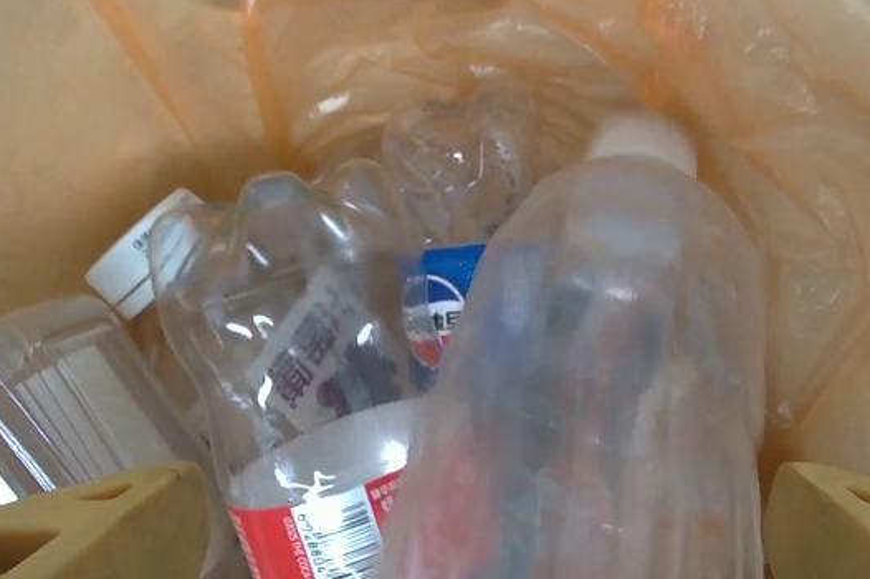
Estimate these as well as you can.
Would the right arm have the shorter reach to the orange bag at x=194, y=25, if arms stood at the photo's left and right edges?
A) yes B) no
B
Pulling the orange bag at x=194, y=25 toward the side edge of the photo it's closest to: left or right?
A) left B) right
A
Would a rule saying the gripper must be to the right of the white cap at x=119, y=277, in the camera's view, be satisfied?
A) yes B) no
A
